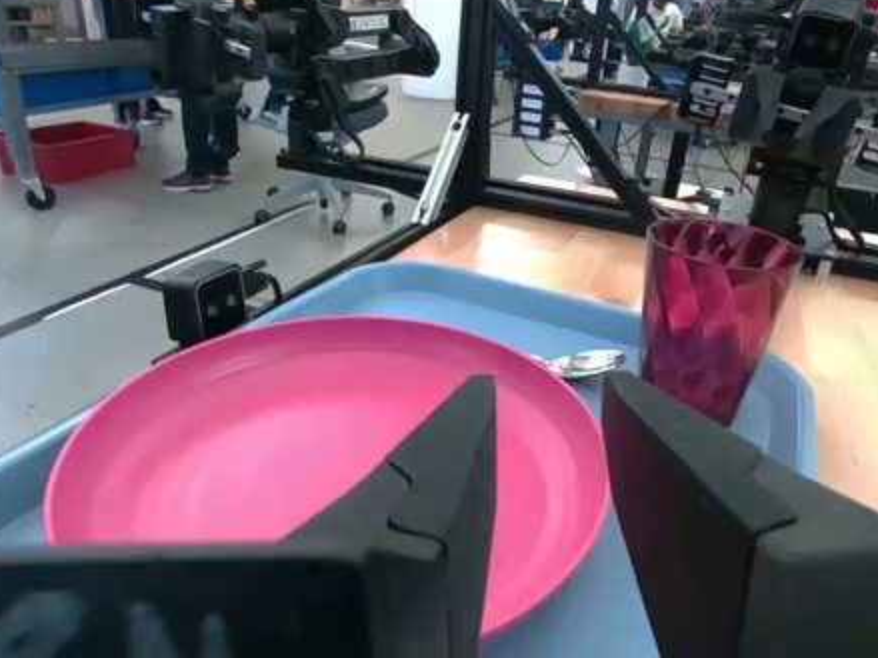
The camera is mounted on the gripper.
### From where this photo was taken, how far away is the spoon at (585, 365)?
About 43.4 cm

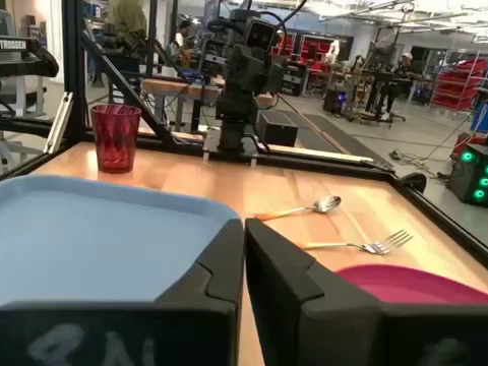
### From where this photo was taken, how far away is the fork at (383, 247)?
About 46.7 cm

